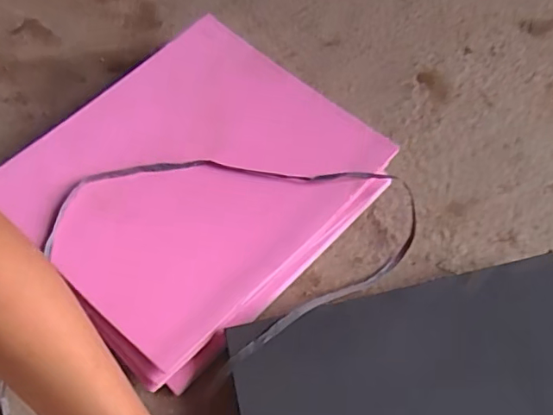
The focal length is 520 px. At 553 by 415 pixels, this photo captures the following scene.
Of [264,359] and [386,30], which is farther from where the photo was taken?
[386,30]

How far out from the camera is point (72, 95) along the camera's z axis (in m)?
0.580

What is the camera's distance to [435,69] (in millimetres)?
597

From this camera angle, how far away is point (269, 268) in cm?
43.3

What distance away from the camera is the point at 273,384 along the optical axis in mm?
384

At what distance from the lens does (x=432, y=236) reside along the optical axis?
1.627 ft

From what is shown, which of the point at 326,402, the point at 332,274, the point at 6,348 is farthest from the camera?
the point at 332,274

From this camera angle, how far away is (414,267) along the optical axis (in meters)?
0.482

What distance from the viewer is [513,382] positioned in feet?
1.258

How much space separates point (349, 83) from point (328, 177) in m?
0.170

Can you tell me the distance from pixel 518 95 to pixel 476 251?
0.671 feet

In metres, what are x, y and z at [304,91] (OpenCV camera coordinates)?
(0.028, -0.114, 0.528)

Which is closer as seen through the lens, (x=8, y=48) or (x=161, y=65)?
(x=161, y=65)

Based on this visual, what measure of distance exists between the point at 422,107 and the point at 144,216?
1.038 feet

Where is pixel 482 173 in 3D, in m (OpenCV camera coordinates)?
(0.209, -0.033, 0.531)

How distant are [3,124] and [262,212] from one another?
12.70 inches

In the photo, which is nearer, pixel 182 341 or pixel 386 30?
pixel 182 341

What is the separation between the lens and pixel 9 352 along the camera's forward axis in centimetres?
25.5

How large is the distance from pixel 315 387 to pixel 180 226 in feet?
0.592

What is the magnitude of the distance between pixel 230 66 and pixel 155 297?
0.249 meters

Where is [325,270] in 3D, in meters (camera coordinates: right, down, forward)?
(0.046, 0.059, 0.482)

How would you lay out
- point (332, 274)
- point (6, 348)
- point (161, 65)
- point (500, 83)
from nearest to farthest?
point (6, 348) → point (332, 274) → point (161, 65) → point (500, 83)

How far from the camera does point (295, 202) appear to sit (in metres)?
0.463
